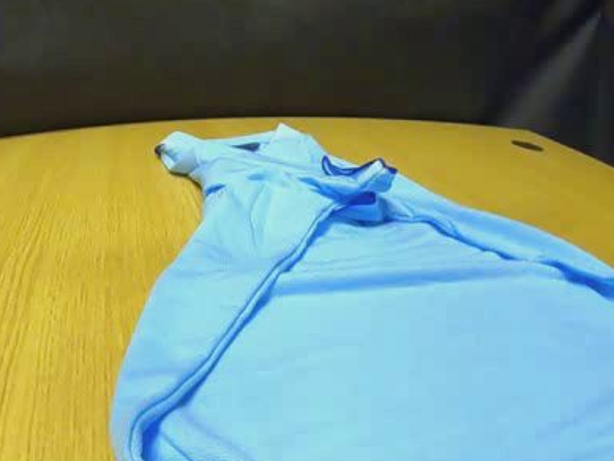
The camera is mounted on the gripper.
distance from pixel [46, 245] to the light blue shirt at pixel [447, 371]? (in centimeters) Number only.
25.9

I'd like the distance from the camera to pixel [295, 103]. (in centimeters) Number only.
72.3

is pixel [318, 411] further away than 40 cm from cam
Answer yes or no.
No.

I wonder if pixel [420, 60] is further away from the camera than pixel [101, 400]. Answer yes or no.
Yes.

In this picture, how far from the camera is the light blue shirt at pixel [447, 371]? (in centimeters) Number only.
20.7

